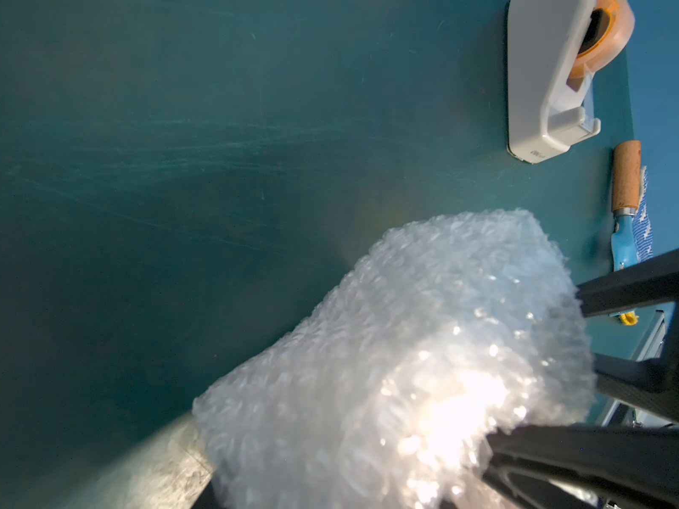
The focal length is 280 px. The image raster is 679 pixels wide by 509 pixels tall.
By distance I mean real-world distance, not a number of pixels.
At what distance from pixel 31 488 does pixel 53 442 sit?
1.3 cm

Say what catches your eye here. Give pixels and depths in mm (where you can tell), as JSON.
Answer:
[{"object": "bubble wrap", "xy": [405, 352]}, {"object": "cream tape dispenser", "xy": [545, 88], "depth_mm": 212}]

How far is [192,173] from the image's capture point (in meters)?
0.107

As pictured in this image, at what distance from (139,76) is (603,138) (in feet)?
1.423

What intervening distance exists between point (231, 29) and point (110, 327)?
116 millimetres

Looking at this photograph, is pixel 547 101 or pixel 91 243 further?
pixel 547 101

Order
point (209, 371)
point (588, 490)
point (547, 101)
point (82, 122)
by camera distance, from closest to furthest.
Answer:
point (588, 490)
point (82, 122)
point (209, 371)
point (547, 101)

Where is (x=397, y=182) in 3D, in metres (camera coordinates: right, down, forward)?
(0.032, -0.038, 0.165)

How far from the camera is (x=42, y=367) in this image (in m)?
0.083

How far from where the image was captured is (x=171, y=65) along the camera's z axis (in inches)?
4.07

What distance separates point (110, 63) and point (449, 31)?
0.623 ft

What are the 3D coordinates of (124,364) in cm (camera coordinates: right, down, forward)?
(-7.5, 3.6, 9.5)

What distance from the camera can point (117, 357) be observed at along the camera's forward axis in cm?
9.4

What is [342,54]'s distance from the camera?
144mm

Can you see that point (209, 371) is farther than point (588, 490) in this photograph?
Yes

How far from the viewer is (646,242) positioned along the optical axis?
37.2 cm

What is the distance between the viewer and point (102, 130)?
9.2 centimetres

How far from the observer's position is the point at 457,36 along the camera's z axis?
19.4 centimetres
